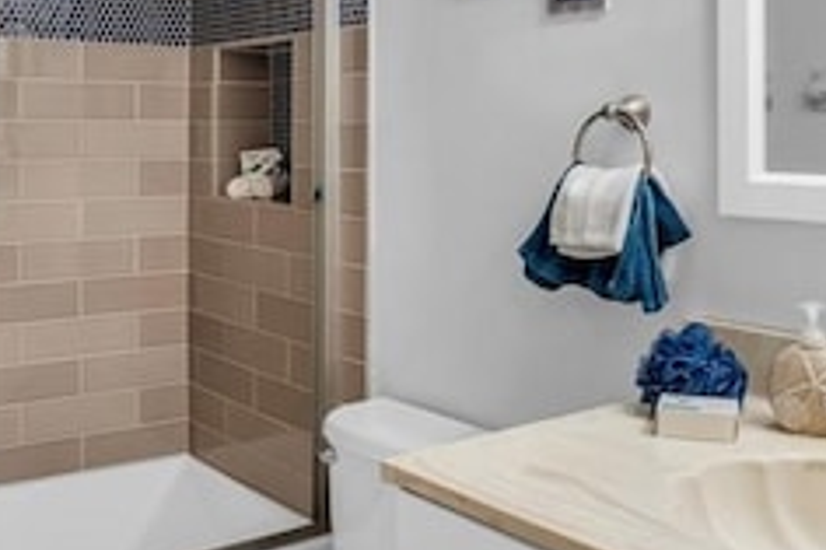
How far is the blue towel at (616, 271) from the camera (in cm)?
161.7
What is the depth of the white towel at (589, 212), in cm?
164.6
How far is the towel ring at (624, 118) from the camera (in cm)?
171.4
